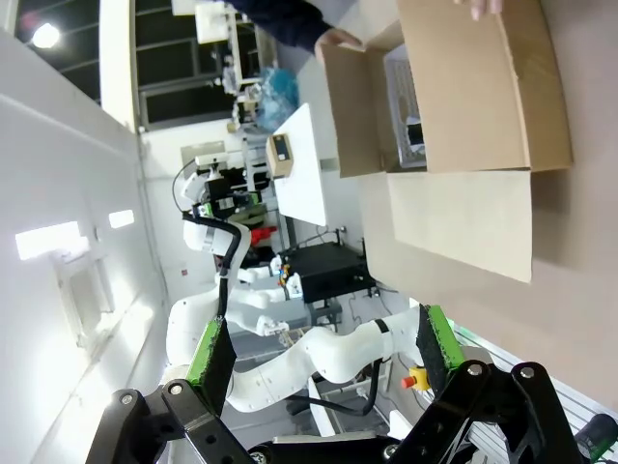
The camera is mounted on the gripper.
Which object lies further away from the lens, the surface at column 73, row 224 or the box at column 472, row 87? surface at column 73, row 224
Which object lies further away from the lens, the surface at column 64, row 310 or the surface at column 159, row 202? surface at column 159, row 202
Which object lies further away from the lens, the surface at column 160, row 325 or the surface at column 34, row 279? surface at column 160, row 325
Which object lies further away from the lens, the surface at column 609, row 178 or the surface at column 8, row 315? surface at column 8, row 315
How far from the surface at column 609, row 178 is the surface at column 159, row 202 in meters? Just the number. 5.83
